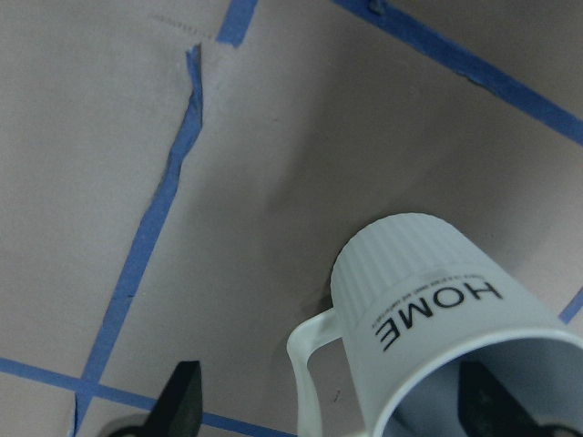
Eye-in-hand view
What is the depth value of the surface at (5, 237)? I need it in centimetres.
Looks like 19.5 centimetres.
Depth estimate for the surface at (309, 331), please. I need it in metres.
0.234 metres or so.
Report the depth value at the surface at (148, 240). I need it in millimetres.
Somewhere near 204 millimetres.
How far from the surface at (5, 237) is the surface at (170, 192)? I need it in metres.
Just about 0.079 metres.
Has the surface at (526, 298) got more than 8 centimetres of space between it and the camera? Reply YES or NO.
YES
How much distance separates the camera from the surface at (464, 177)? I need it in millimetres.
Depth: 209 millimetres.
